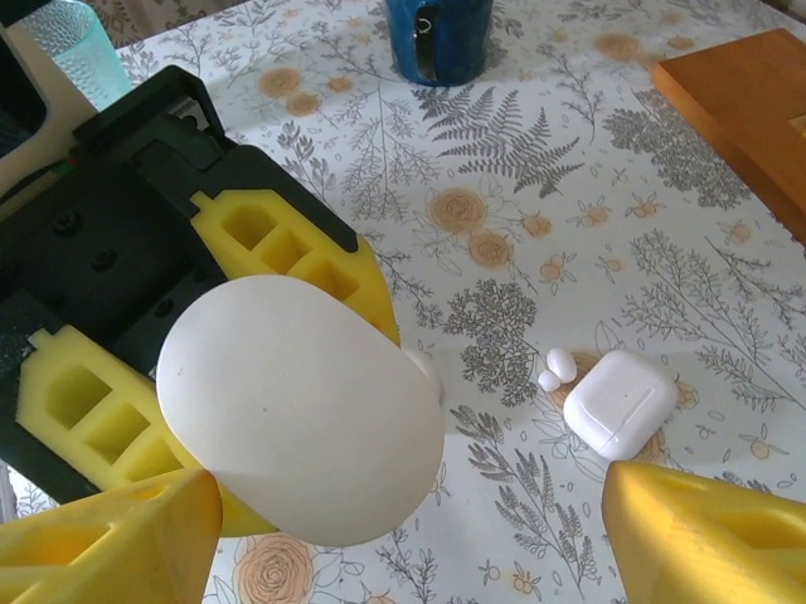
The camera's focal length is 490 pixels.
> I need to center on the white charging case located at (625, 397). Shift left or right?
right
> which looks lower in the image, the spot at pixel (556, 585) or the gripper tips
the spot at pixel (556, 585)
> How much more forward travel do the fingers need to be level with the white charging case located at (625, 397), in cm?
about 14.4 centimetres
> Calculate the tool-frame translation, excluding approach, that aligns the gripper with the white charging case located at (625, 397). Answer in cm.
right by 11.6 centimetres, then down by 8.5 centimetres
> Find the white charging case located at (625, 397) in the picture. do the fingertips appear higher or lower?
lower
